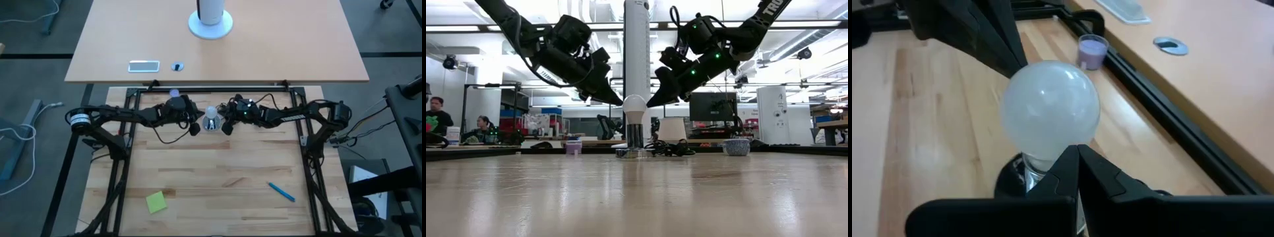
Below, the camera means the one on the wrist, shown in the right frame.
How broad is the small purple cup seen at [1092, 48]? I need it in metres.
0.049m or so.

Please estimate how far the small purple cup seen at [1092, 48] lies from the bulb seen at [1049, 113]. I need it in metres.
Best guess: 0.280m.

Which is the far one, the bulb seen at [1049, 113] or the small purple cup seen at [1092, 48]?
The small purple cup is further.

